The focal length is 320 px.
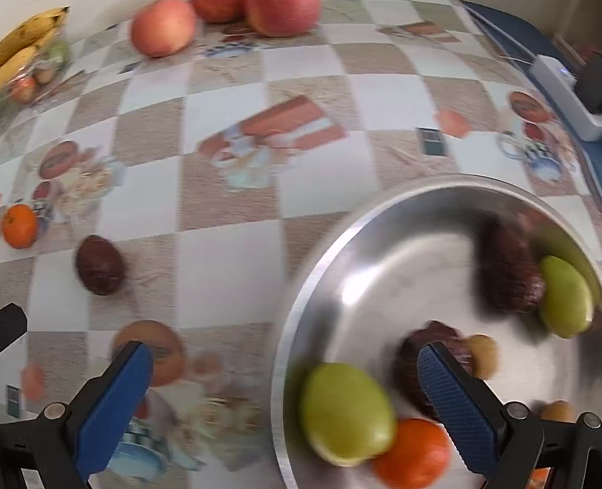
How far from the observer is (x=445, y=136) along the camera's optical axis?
0.213m

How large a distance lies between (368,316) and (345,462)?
0.079m

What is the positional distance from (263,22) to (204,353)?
0.291 metres

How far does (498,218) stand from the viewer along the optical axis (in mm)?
172

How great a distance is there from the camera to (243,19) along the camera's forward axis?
300mm

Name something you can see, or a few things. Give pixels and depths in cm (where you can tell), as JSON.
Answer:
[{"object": "steel bowl", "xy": [314, 271], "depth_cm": 14.5}, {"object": "white power strip", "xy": [563, 94]}]

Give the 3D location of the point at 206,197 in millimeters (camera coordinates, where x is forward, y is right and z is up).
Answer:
(198, -61, 31)

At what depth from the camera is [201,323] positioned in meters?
0.168

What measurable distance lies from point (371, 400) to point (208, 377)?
8.9 cm

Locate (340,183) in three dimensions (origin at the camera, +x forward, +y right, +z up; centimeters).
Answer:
(20.0, 2.6, 4.0)

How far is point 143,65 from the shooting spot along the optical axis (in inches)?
10.45

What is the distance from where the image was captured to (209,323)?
168 mm

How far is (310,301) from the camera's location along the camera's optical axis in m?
0.144

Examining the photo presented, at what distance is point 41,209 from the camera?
201 millimetres

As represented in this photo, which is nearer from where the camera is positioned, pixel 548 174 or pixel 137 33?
pixel 548 174

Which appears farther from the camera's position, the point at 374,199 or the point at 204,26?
the point at 204,26

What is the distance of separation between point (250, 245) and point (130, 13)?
16.94 inches
